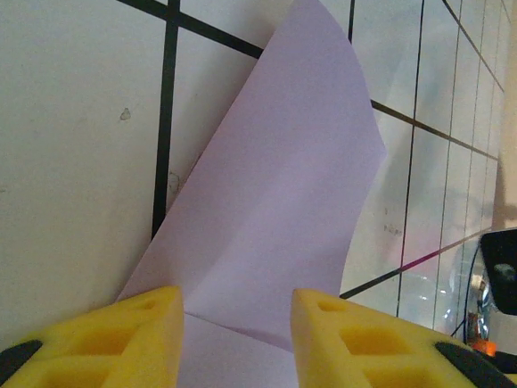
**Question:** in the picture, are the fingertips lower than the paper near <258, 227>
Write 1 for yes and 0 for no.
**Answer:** 1

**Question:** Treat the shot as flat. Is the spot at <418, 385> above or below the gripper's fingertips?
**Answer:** below

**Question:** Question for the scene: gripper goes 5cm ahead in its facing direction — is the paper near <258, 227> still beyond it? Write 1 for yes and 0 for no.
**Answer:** 0

